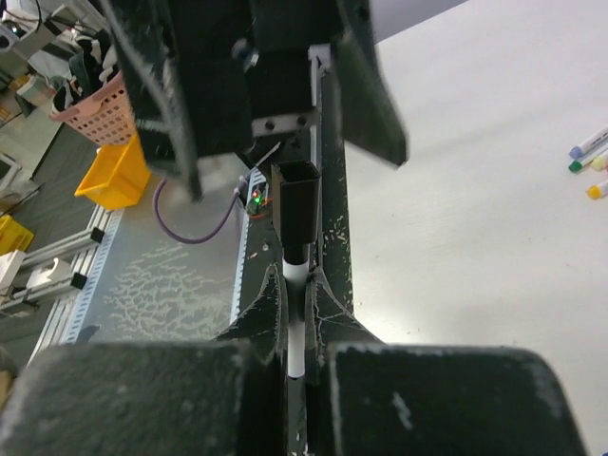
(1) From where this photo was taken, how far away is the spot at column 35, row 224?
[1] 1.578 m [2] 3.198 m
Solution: 2
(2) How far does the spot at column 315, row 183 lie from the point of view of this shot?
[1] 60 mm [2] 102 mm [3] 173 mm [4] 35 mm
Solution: 2
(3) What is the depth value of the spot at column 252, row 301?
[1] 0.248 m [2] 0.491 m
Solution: 2
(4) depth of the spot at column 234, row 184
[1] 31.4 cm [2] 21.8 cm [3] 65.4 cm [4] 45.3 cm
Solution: 3
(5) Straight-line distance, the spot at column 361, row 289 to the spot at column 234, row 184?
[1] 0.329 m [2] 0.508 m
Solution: 1
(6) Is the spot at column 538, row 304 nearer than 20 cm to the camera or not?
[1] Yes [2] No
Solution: 2
